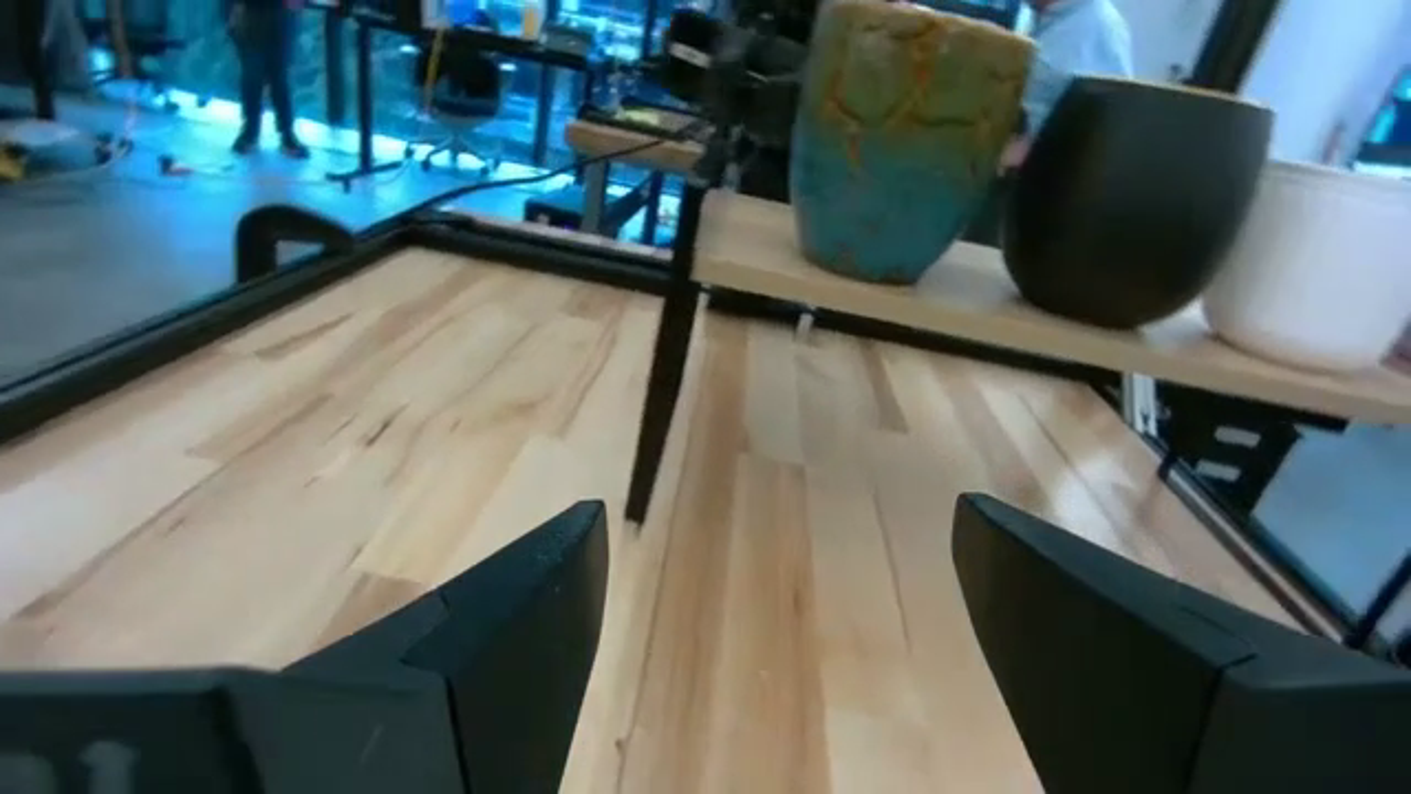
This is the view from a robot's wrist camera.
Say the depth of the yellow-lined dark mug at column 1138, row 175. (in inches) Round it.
Depth: 13 in.

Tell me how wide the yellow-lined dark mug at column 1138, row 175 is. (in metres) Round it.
0.10 m

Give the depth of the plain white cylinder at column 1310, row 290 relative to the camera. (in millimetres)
I'd say 348 mm.

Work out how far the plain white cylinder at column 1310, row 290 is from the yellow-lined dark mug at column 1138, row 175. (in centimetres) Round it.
It's about 12 cm.

